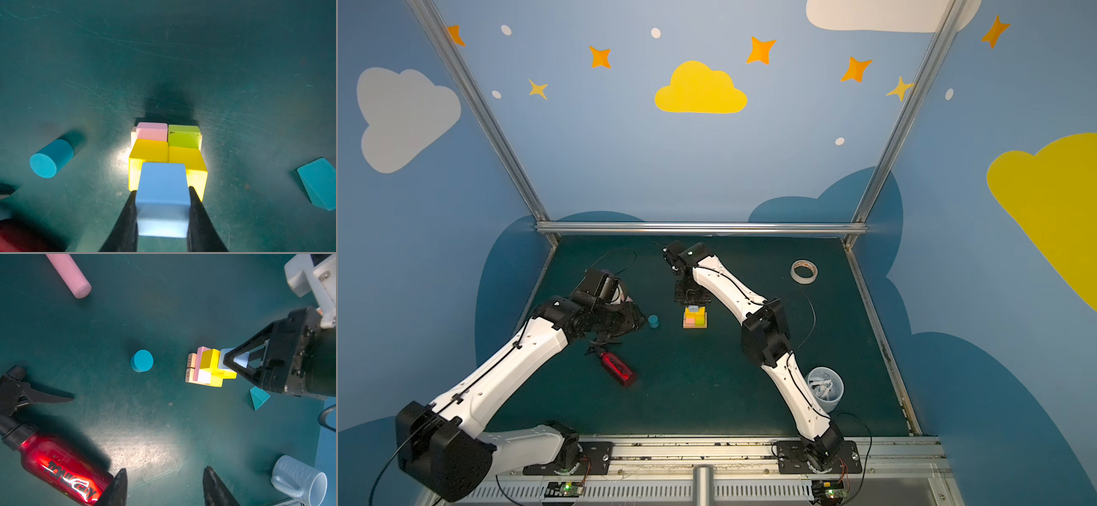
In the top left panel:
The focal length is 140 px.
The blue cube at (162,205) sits 0.02 meters from the gripper's fingertips.
